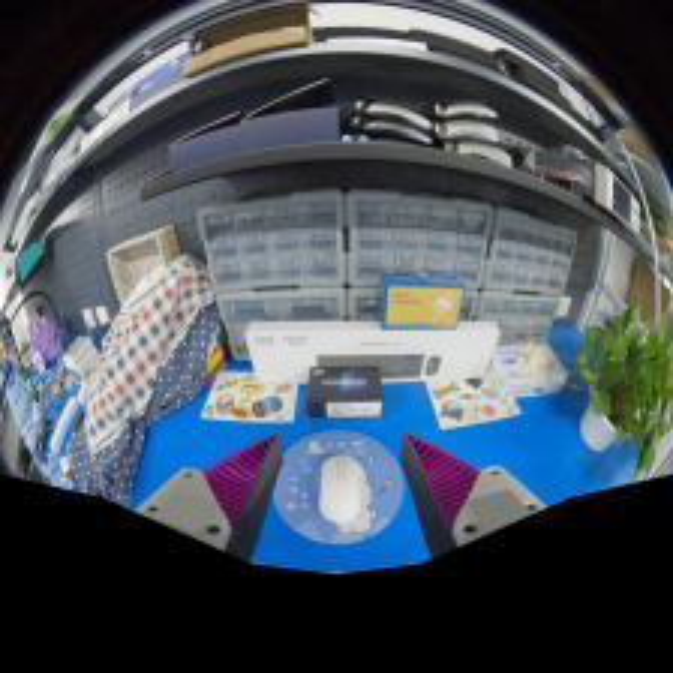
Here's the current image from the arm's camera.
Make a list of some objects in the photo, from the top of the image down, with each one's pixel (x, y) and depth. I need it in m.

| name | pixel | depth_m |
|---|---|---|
| clear plastic drawer cabinet | [389, 232] | 0.438 |
| clear plastic drawer cabinet | [298, 241] | 0.459 |
| clear plastic drawer cabinet | [527, 253] | 0.437 |
| yellow and blue box | [413, 301] | 0.449 |
| clear plastic drawer cabinet | [298, 304] | 0.534 |
| checkered cloth | [151, 322] | 0.449 |
| cardboard box | [277, 350] | 0.523 |
| black box | [331, 392] | 0.482 |
| sticker sheet | [235, 395] | 0.547 |
| sticker sheet | [473, 401] | 0.500 |
| round blue mouse pad | [298, 470] | 0.400 |
| white computer mouse | [341, 476] | 0.372 |

